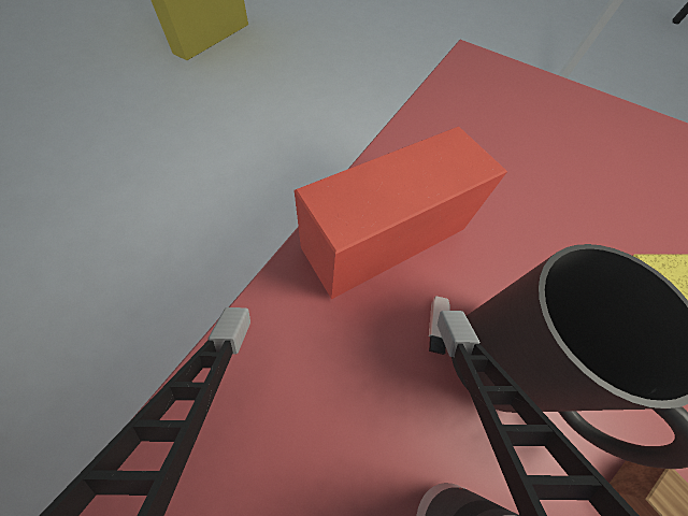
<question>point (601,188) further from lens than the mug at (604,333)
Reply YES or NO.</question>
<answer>YES</answer>
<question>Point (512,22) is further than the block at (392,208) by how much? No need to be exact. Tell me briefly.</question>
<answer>About 179 centimeters.</answer>
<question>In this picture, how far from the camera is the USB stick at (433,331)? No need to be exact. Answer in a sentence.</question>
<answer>I'd say 24 centimeters.</answer>
